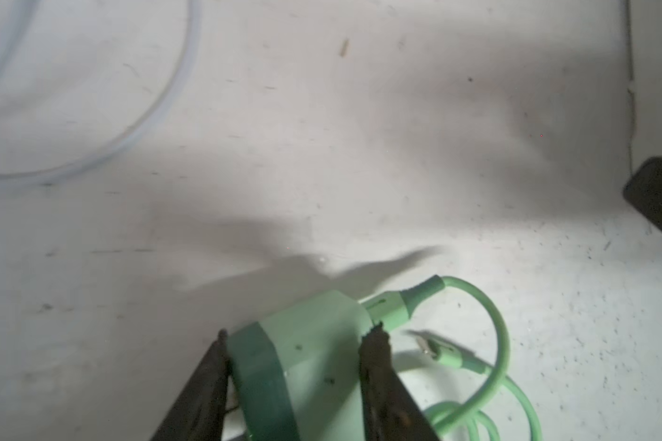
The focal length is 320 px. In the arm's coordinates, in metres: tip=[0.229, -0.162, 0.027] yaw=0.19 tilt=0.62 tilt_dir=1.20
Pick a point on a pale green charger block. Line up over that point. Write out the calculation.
Pale green charger block: at (311, 368)
Where the gripper would land: (288, 357)
Error right in the image ~ 0.002 m
Error up in the image ~ 0.002 m
Image right, in the arm's axes = (cos(yaw), sin(yaw)) = (cos(0.19), sin(0.19)) = (0.982, 0.189)
Image up, in the arm's axes = (-sin(yaw), cos(yaw)) = (-0.189, 0.982)
Move = error right * image right + error up * image up = 0.002 * (0.982, 0.189) + 0.002 * (-0.189, 0.982) = (0.002, 0.002) m
Target = tip + move = (0.229, -0.162) + (0.002, 0.002) = (0.231, -0.160) m
Length of the move = sqrt(0.002**2 + 0.002**2) = 0.003 m
Lined up to begin with (within 0.02 m)? 0.003 < 0.02, so yes
